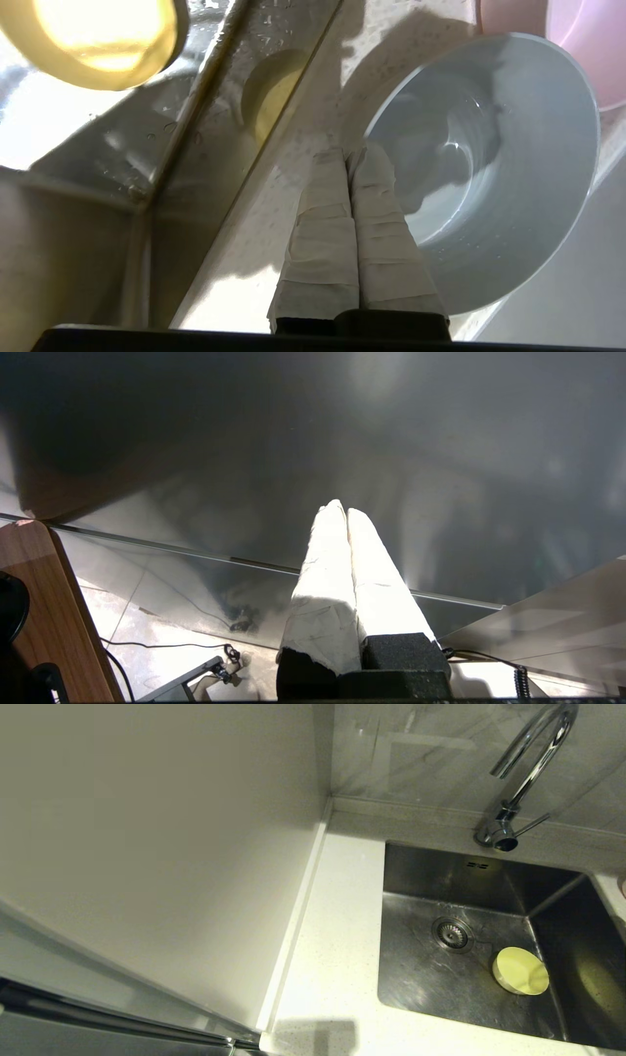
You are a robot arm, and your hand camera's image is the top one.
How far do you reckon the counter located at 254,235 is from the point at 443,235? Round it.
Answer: About 12 cm
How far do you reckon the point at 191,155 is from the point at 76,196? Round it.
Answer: About 12 cm
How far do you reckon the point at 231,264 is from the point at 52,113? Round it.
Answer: About 25 cm
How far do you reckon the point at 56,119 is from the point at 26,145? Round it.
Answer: About 4 cm
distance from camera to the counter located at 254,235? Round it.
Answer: About 18 cm
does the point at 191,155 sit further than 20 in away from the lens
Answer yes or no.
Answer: No
